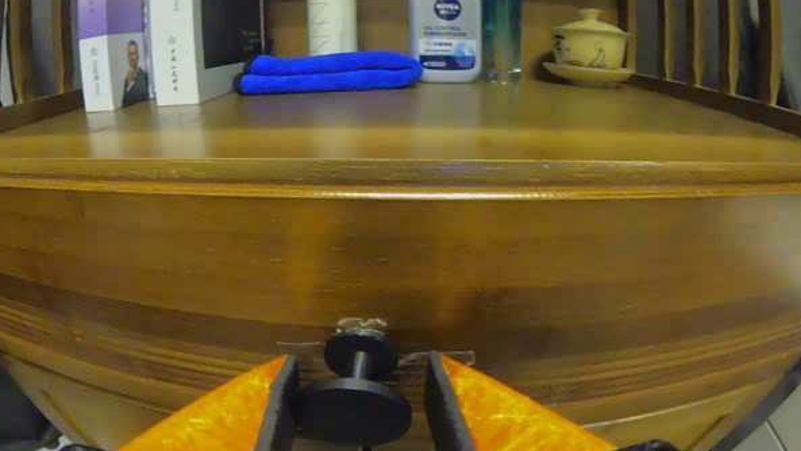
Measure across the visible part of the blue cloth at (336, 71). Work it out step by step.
Physical size ≈ 13.2 cm
Endpoints: (239, 76), (421, 68)
Apparent size = √((421 - 239)² + (76 - 68)²) = 182 px
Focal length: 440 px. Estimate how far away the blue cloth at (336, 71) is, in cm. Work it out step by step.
Depth = focal length · physical size / apparent size = 440 · 13.2 / 182 = 31.9 cm
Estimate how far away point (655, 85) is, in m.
0.346
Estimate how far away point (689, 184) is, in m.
0.125
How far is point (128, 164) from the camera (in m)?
0.143
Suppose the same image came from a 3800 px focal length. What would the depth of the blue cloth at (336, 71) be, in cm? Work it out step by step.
Depth = focal length · physical size / apparent size = 3800 · 13.2 / 182 = 275.6 cm
